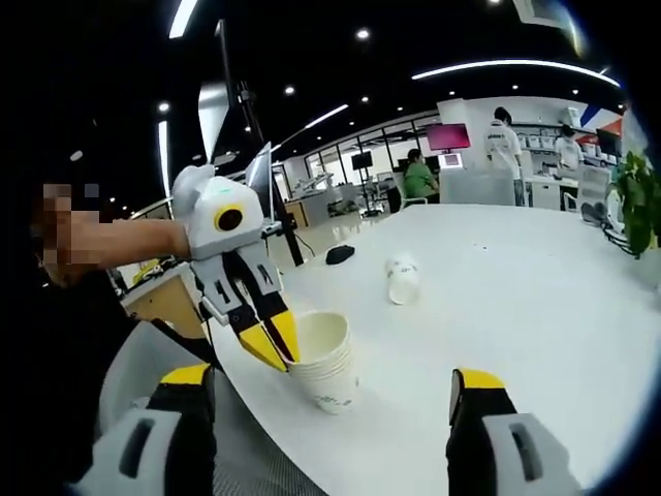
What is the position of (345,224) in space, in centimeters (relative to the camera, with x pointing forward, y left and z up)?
(437.7, -28.9, 82.2)

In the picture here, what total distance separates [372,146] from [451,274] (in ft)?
18.827

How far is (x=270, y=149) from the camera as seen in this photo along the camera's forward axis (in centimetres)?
54.3

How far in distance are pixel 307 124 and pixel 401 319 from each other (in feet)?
17.289

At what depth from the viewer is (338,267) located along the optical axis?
0.615 meters

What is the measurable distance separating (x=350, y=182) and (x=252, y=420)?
5613 mm

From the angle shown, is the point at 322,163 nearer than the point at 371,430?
No

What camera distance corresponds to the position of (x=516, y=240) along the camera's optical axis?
0.464 m

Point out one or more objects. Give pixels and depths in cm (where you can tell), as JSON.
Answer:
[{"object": "bench", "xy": [516, 310]}, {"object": "lone cup", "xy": [403, 281], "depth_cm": 36.2}]

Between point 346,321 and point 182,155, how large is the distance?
4.936 metres

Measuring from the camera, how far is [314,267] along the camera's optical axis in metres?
0.663

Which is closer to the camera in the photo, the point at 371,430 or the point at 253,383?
the point at 371,430

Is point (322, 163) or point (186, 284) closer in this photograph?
point (186, 284)

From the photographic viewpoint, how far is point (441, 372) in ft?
0.731

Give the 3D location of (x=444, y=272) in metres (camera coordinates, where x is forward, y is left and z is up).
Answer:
(0.438, -0.252, -0.016)

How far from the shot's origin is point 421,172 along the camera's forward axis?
204.8cm

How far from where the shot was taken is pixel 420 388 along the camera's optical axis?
213 mm

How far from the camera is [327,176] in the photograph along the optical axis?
201.15 inches
